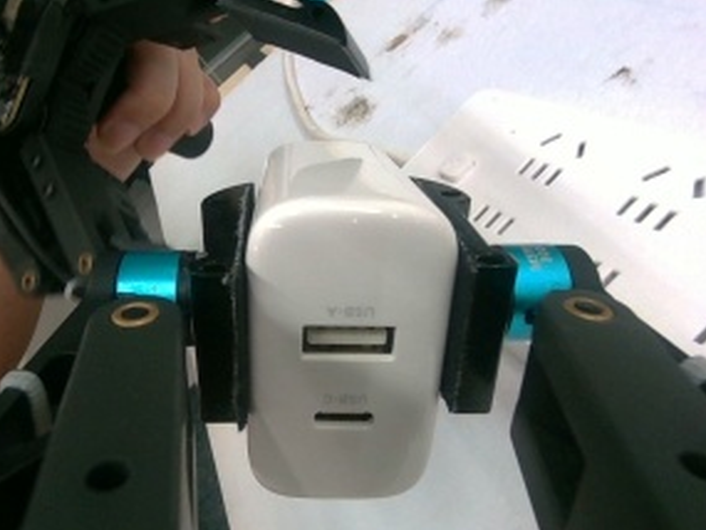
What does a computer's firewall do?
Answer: Filters network traffic
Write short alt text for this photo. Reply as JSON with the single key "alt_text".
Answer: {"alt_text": "A white charger held between two black gripper jaws above a pale surface, with a white power strip behind it."}
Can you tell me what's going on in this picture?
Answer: A gripper with black jaws is holding a white charger over a pale, marked surface, with a white power strip and a person's hand also in view.
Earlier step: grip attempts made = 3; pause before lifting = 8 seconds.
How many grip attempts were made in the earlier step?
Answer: In the earlier step, 3 grip attempts were made.
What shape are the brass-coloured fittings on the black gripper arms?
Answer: Round, like rings
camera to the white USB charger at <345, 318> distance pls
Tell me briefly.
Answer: 88 millimetres from the camera.
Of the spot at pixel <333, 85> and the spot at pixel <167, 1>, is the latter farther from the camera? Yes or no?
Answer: No
